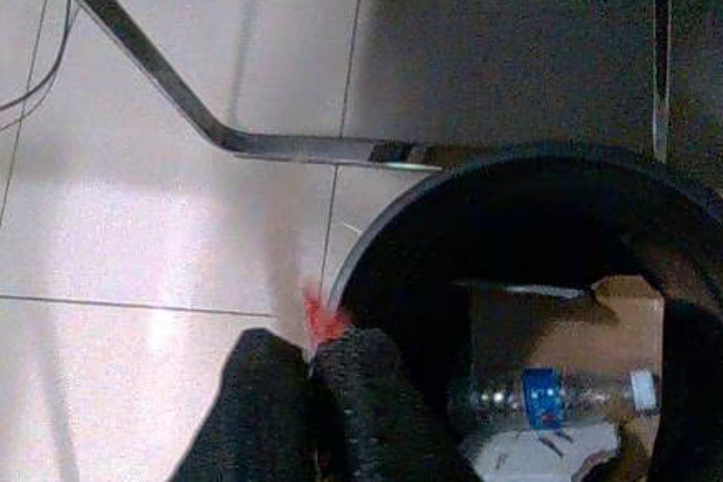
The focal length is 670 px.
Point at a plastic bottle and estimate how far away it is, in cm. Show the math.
Location: (535, 396)
Endpoints: (551, 369), (554, 428)
Apparent span = √((554 − 551)² + (428 − 369)²) = 59 px
Physical span ≈ 4.7 cm
Distance from the camera = focal length × physical span ÷ apparent span = 670 × 4.7 ÷ 59 = 53.4 cm
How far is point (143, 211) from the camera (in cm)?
85.1
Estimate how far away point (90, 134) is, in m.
0.92
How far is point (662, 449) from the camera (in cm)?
48.9
